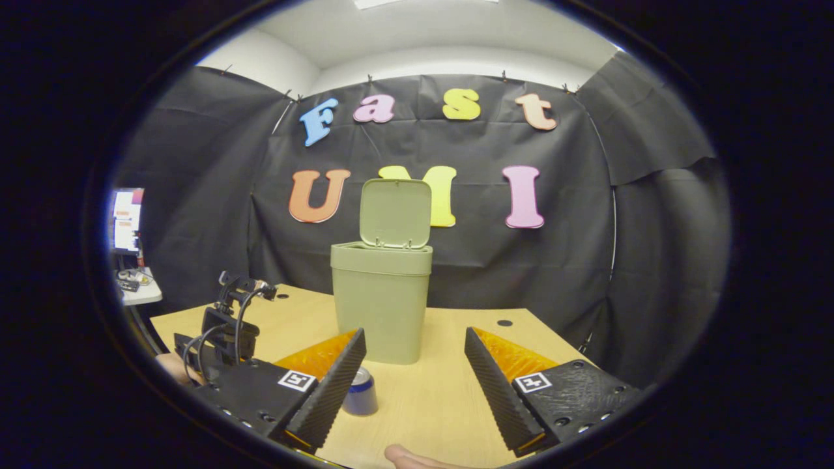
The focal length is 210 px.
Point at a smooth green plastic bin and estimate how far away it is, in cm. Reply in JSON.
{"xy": [380, 264], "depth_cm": 36.1}
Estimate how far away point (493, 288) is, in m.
0.81
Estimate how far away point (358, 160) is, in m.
0.92
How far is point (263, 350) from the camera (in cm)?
32.7
